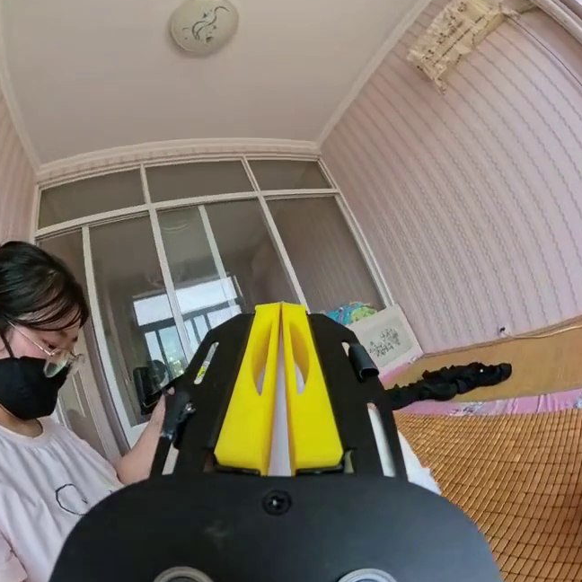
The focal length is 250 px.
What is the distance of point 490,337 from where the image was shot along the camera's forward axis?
1658 millimetres

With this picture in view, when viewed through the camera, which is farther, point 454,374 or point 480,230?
point 480,230

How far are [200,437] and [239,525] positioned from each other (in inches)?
1.08

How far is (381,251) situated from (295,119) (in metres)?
1.673

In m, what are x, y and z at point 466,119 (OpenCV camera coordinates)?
(1.387, -1.355, 1.437)

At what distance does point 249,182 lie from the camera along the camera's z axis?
8.080 feet

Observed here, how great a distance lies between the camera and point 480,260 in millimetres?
1650

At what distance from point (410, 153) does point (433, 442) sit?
2187 millimetres

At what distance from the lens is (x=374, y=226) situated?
2.426 metres

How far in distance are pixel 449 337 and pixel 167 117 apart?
125.97 inches

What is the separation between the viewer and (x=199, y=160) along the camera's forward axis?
228.7 centimetres

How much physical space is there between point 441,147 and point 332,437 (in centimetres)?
237.4

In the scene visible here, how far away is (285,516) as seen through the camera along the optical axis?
0.038m

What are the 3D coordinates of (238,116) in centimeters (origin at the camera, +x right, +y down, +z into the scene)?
(-49.1, -172.0, 211.3)

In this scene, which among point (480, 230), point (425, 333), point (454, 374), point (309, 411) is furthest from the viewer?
point (425, 333)

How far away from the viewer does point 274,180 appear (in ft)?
8.454

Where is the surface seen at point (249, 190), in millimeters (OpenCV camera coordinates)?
(-416, -1020, 2433)

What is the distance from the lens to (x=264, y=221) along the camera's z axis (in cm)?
244.9

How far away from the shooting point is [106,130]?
1612 millimetres

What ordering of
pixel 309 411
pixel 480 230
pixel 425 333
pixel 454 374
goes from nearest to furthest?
pixel 309 411 < pixel 454 374 < pixel 480 230 < pixel 425 333

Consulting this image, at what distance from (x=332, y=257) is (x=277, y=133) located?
4.968ft

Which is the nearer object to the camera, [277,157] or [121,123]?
[121,123]
